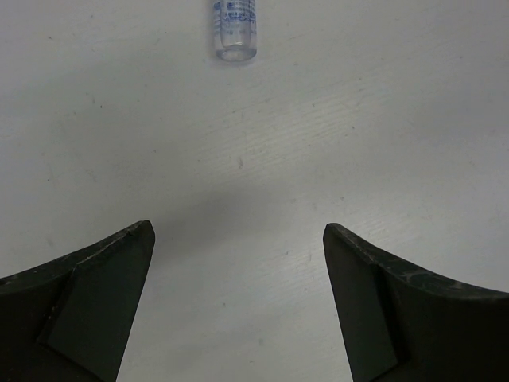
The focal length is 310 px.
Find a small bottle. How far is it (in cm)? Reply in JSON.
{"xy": [234, 15], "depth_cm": 22.9}
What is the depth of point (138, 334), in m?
0.258
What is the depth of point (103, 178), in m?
0.252
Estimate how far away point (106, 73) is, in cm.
24.9
